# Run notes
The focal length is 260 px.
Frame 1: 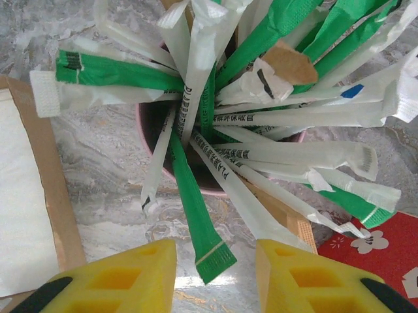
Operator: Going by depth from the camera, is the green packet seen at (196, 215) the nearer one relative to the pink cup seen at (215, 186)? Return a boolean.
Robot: True
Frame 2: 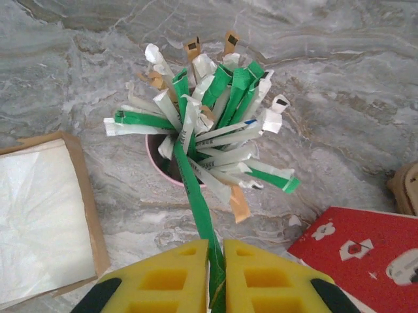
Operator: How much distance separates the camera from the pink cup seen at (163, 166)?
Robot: 26.1 cm.
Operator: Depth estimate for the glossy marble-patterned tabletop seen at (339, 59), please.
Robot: 47.0 cm.
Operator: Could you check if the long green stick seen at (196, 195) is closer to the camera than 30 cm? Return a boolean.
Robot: True
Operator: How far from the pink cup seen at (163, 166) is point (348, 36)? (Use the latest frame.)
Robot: 44.4 cm.
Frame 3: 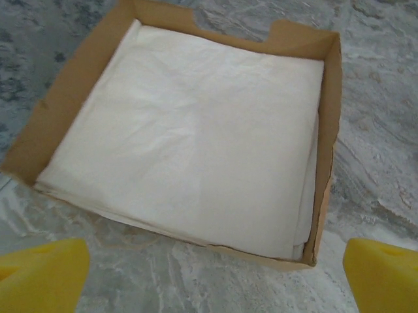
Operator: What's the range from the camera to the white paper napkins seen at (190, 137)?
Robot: 21.7 cm.
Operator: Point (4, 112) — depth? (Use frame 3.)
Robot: 24.8 cm.
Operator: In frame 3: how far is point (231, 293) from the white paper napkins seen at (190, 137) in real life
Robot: 12.4 cm.
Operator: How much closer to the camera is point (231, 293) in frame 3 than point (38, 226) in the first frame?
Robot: 7.7 cm.
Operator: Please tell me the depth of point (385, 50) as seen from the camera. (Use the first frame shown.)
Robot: 33.1 cm.
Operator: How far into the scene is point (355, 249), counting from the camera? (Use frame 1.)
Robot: 28.4 cm.
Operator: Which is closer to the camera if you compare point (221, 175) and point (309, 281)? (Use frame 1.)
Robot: Point (309, 281).
